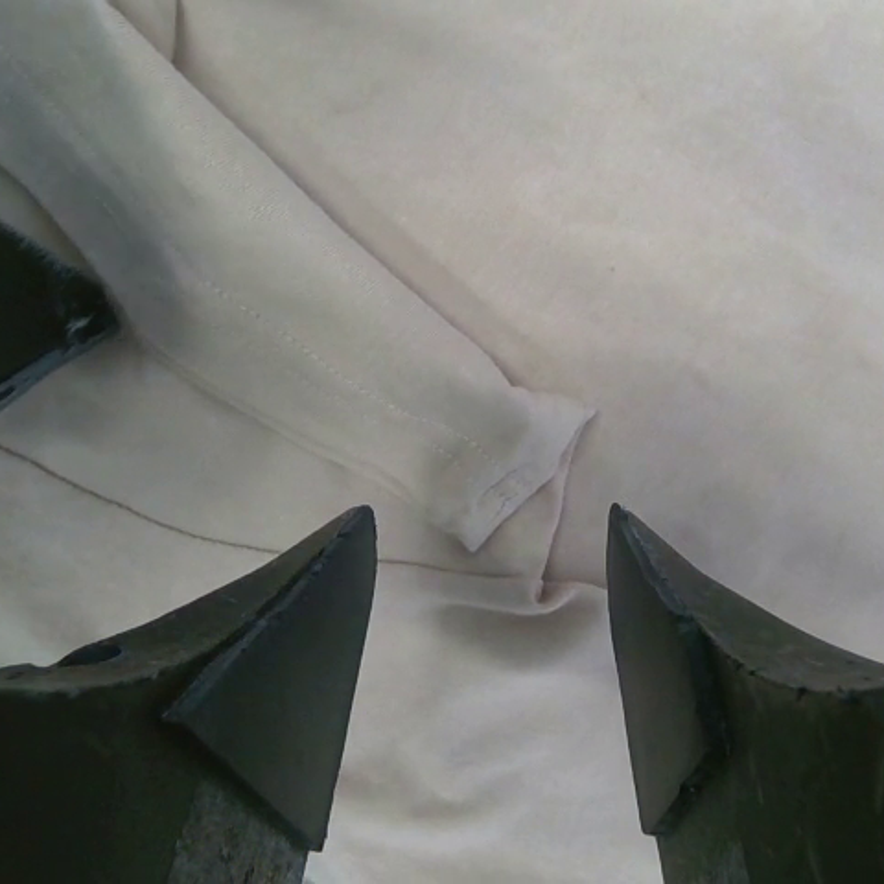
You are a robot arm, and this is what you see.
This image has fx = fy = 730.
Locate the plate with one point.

not in the image

